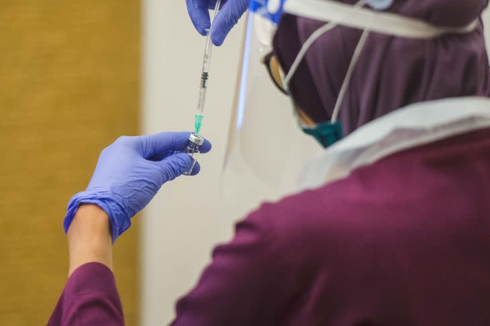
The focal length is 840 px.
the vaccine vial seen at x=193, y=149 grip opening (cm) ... 1.8
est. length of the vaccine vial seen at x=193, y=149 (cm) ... 4.8
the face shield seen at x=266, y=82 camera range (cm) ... 80.4
